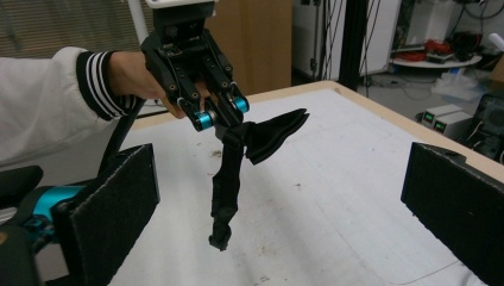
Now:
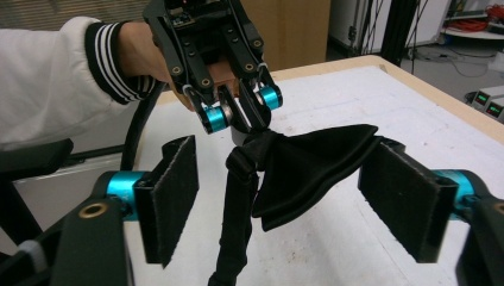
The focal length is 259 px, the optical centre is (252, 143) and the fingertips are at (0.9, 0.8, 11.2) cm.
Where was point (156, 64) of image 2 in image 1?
[144, 85]
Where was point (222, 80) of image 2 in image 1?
[205, 94]
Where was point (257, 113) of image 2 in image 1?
[233, 115]
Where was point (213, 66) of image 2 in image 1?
[195, 84]
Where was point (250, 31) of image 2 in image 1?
[222, 60]
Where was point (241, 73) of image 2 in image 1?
[219, 89]
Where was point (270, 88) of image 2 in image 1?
[240, 98]
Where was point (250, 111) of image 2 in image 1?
[228, 114]
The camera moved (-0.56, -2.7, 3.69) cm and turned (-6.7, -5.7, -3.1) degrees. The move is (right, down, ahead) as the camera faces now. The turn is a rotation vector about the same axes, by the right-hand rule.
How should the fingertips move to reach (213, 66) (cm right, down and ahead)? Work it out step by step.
Same point in image 1: (195, 84)
Lens distortion: small
Corrected for the turn = (195, 84) rotated by (6.7, 5.7, 3.1) degrees = (224, 50)
Shift in y = 50 - 66 = -16 px
Pixels from centre = 50 - 143 = -93 px
Depth = (focal length · move down - pixels from centre · move ahead) / shift = (259 · (-2.7) - (-93) · 3.69) / (-16) = (-699.3 - (-343.17)) / (-16) = -356.13 / (-16) = 22.3 cm
Right of the camera = (x - centre x) · depth / focal length = (213 - 252) · 22.3 / 259 = -3.4 cm
Down from the camera = (y - centre y) · depth / focal length = (66 - 143) · 22.3 / 259 = -6.6 cm
Offset = (right, down, depth) - fingertips = (-3.4, -6.6, 22.3) - (0.9, 0.8, 11.2) = (-4.3, -7.4, 11.1) cm
Would the fingertips close on that exact spot? no
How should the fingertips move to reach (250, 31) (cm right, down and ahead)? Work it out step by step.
Same point in image 1: (222, 60)
Lens distortion: small
Corrected for the turn = (222, 60) rotated by (6.7, 5.7, 3.1) degrees = (253, 25)
Shift in y = 25 - 31 = -6 px, too small to triangulate
Estimated depth ≈ 18.3 cm
Right of the camera = (x - centre x) · depth / focal length = (250 - 252) · 18.3 / 259 = -0.1 cm
Down from the camera = (y - centre y) · depth / focal length = (31 - 143) · 18.3 / 259 = -7.9 cm
Offset = (right, down, depth) - fingertips = (-0.1, -7.9, 18.3) - (0.9, 0.8, 11.2) = (-1.0, -8.7, 7.1) cm
Would the fingertips close on that exact spot? no
